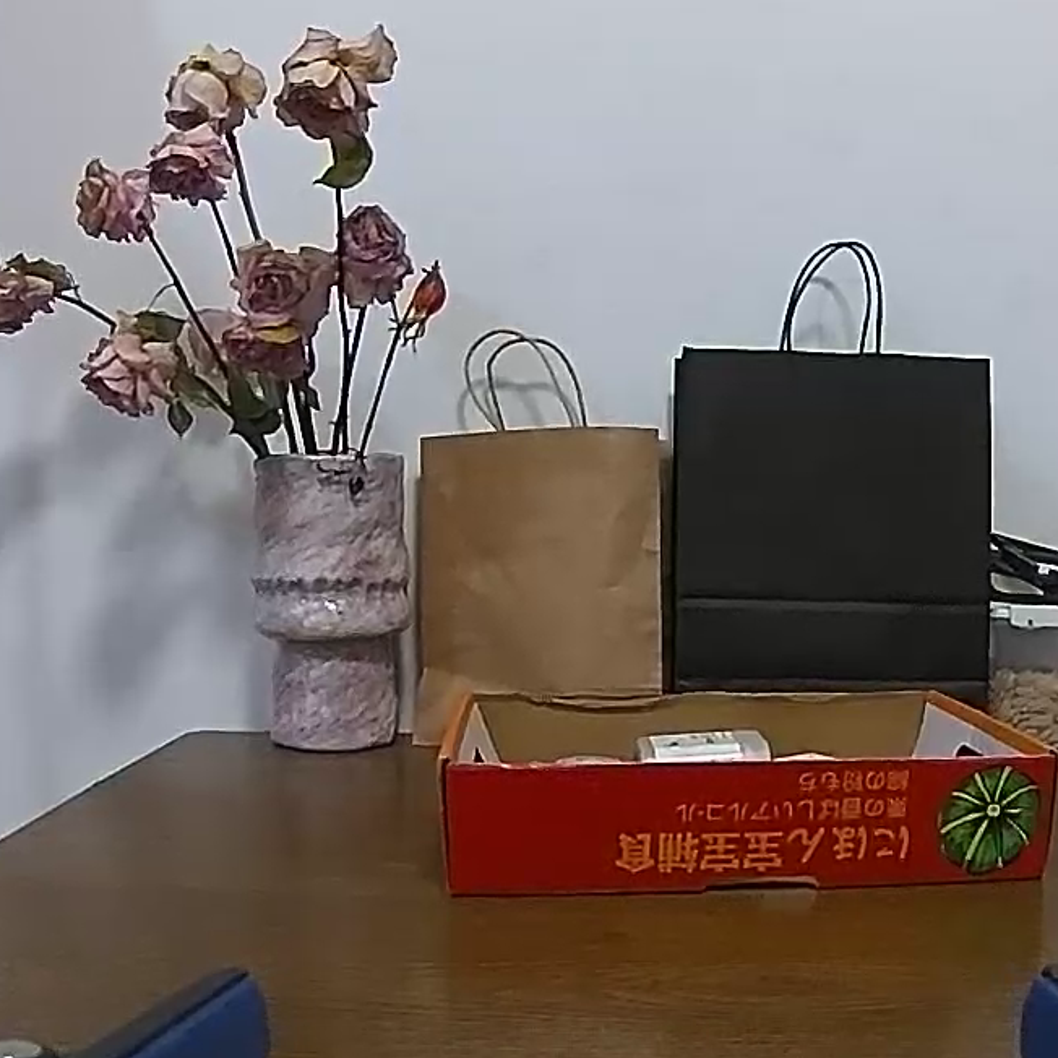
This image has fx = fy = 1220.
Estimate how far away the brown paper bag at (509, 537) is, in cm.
104.7
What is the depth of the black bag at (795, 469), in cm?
98.2
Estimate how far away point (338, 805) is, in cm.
79.9
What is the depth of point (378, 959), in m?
0.522
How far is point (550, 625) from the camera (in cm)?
99.1
